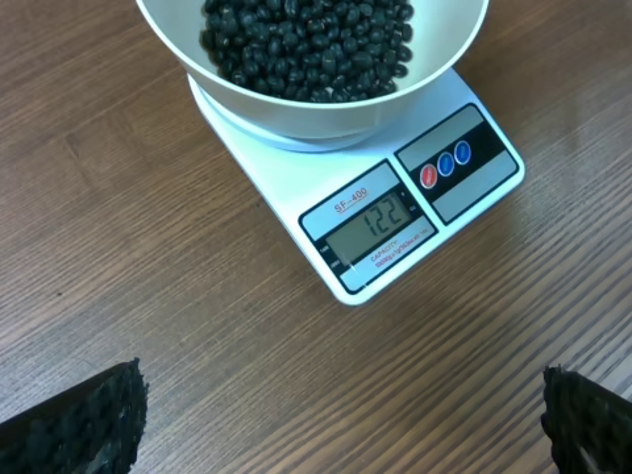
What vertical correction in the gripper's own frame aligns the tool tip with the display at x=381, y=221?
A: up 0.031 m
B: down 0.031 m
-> B
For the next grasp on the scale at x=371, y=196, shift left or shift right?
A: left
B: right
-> B
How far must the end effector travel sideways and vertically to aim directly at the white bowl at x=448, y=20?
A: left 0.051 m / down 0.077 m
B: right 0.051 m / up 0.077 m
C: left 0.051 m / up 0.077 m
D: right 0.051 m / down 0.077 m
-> B
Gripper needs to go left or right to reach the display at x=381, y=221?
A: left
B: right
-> B
